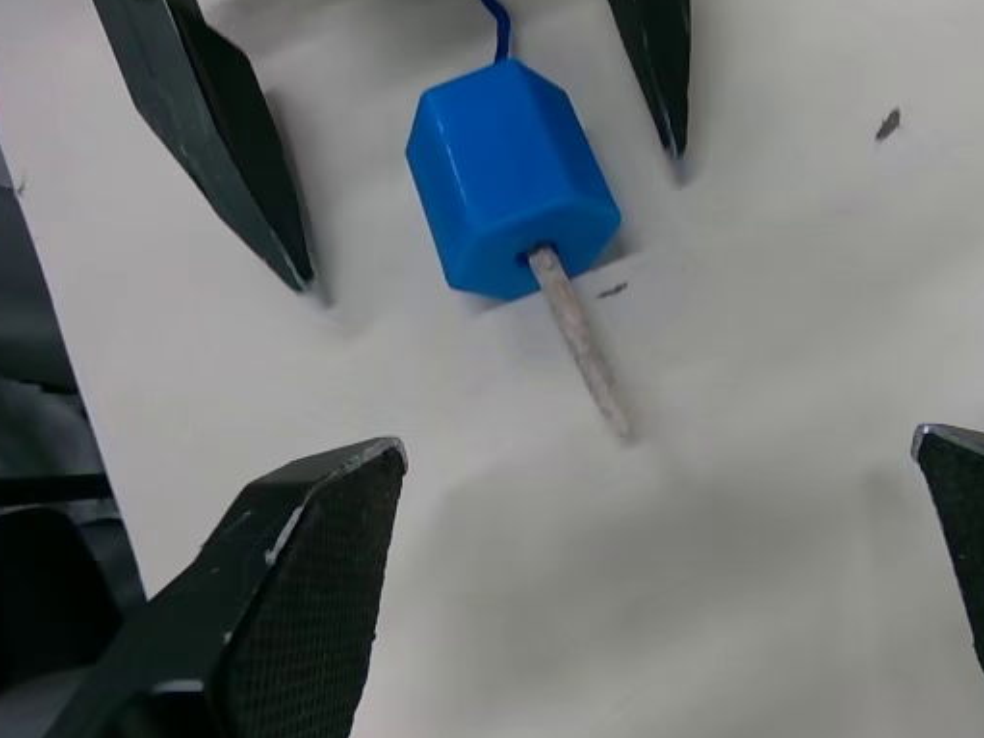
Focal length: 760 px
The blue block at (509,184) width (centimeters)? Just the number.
3.0
